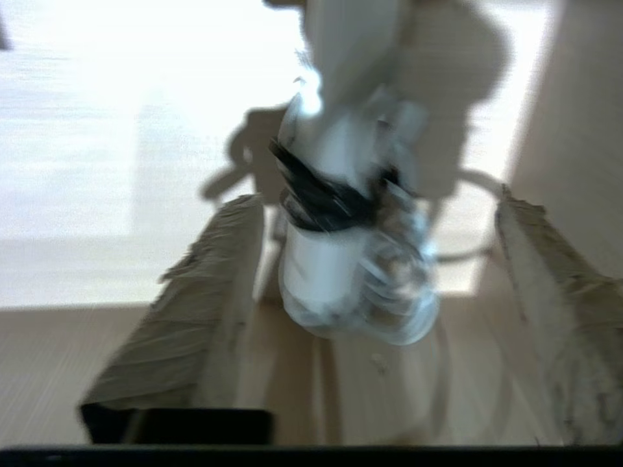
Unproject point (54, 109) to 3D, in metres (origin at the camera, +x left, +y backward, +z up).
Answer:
(0.126, -0.215, 0.061)

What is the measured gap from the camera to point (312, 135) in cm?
16.1

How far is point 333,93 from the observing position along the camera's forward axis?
0.154 metres

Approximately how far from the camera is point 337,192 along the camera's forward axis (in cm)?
16.5

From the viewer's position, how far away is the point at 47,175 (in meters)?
0.229

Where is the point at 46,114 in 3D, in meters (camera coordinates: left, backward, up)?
(0.130, -0.215, 0.059)

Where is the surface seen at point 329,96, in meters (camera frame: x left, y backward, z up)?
(-0.007, -0.155, 0.051)

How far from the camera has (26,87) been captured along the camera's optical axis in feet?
0.690

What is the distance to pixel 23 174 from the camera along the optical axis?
0.228 m

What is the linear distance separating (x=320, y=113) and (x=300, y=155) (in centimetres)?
1.8

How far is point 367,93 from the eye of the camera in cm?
15.4

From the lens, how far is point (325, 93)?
0.155 meters

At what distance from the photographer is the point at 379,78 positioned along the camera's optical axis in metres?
0.154
